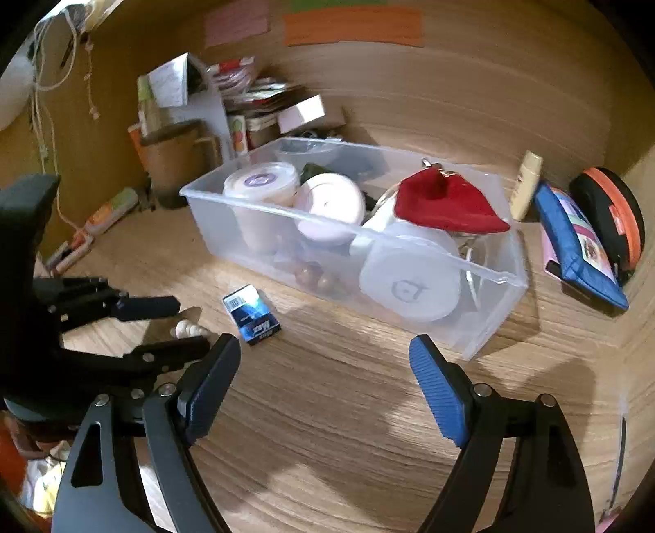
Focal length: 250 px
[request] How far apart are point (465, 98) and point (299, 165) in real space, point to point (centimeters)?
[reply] 25.0 centimeters
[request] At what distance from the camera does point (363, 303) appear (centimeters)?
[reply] 17.4 centimeters
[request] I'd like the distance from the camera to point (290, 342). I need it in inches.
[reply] 6.6 inches
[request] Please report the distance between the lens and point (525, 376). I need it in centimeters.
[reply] 13.1 centimeters
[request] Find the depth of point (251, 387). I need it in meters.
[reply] 0.143 meters
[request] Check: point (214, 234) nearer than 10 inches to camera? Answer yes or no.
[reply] yes
